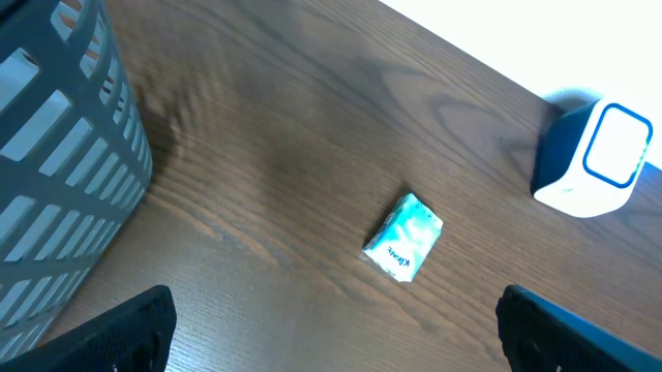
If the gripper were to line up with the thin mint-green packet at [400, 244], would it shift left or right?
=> Right.
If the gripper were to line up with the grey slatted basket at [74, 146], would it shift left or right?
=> Left.
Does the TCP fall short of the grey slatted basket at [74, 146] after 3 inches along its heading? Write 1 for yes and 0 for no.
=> 1
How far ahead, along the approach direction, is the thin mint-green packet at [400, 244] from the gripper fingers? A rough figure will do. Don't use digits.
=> Eight inches.
